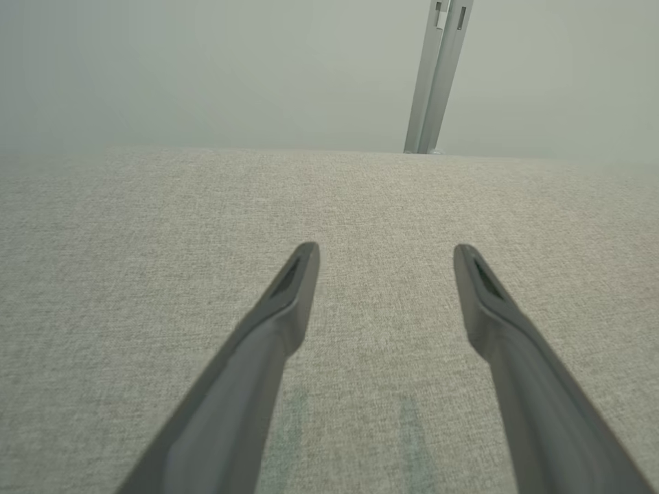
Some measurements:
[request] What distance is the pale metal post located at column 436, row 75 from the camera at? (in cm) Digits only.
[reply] 58.5
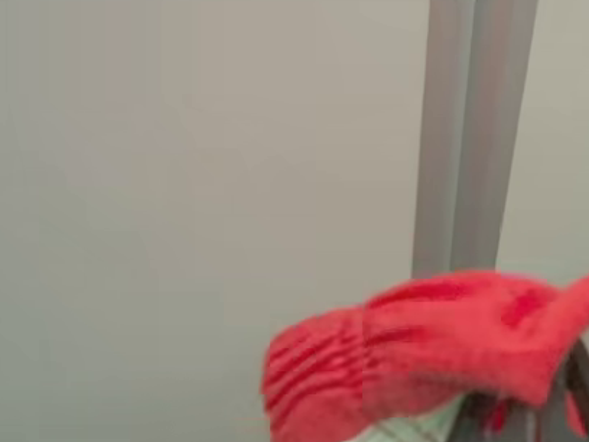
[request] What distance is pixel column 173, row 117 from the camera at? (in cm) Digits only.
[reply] 37.1
